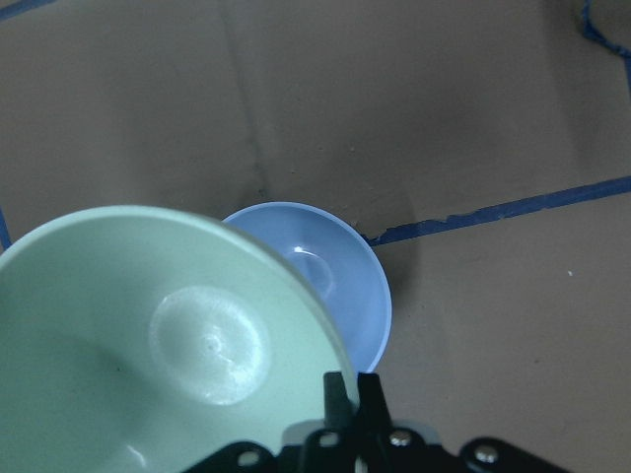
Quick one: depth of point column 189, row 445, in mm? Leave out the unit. 191
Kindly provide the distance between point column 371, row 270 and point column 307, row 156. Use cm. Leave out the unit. 9.5
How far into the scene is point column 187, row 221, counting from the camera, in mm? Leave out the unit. 144
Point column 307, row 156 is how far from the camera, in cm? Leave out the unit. 32.4
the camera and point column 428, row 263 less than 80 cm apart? yes
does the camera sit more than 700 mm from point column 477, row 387 no
